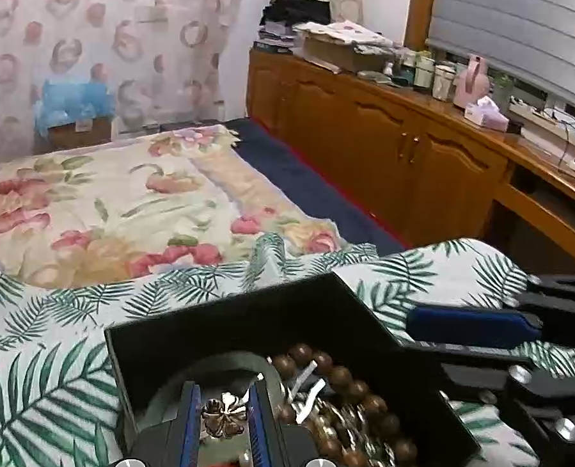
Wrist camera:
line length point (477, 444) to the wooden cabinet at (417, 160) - 138 centimeters
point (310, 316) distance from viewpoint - 22 centimeters
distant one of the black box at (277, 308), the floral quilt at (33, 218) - The floral quilt
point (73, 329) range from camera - 53 centimeters
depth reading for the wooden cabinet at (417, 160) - 140 centimeters
